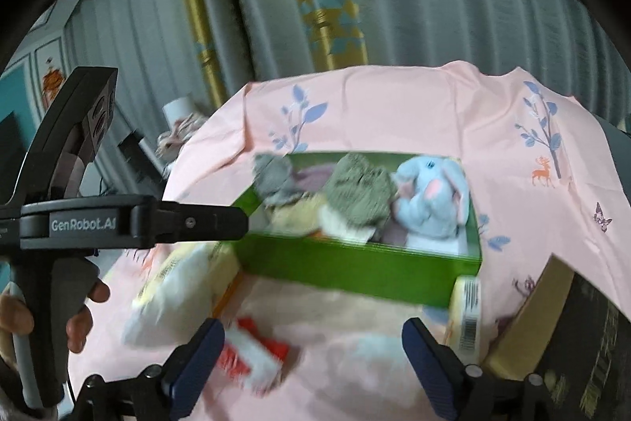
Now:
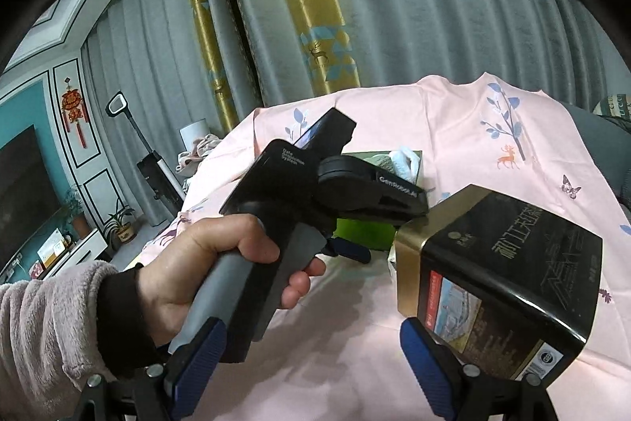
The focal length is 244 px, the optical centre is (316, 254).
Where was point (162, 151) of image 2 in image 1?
[146, 128]
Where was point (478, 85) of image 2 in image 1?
[510, 80]
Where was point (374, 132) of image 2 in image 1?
[392, 121]
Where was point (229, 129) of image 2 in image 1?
[217, 104]
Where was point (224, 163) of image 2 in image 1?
[208, 149]
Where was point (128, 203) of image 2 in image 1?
[112, 183]
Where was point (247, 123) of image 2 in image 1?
[237, 100]
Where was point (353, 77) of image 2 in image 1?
[360, 51]
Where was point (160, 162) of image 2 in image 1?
[142, 142]
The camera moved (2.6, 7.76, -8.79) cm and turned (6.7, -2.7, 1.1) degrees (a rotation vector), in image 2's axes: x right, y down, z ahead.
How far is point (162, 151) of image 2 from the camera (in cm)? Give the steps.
Match in image 1: (146, 128)
Lens distortion: too large to triangulate
Estimated depth ~ 139.1 cm
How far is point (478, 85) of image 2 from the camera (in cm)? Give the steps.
Match in image 1: (510, 80)
Lens distortion: too large to triangulate
Estimated depth ~ 42.1 cm
